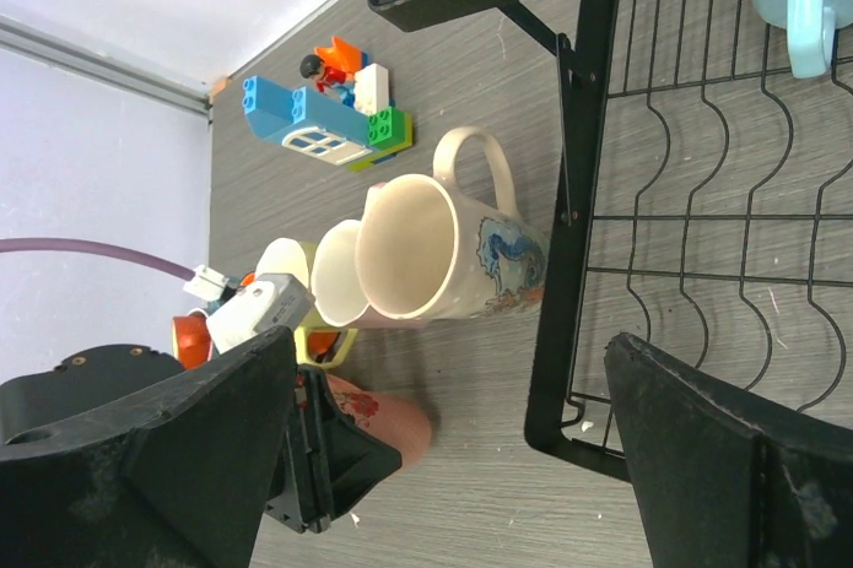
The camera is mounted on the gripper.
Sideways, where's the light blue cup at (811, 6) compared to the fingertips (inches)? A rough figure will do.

7 in to the right.

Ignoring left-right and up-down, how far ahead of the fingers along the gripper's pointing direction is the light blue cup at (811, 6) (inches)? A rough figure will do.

Roughly 7 in.

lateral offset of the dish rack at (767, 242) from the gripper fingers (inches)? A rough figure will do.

8 in to the right.

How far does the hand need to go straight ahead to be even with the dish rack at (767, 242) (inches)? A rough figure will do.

Roughly 6 in.

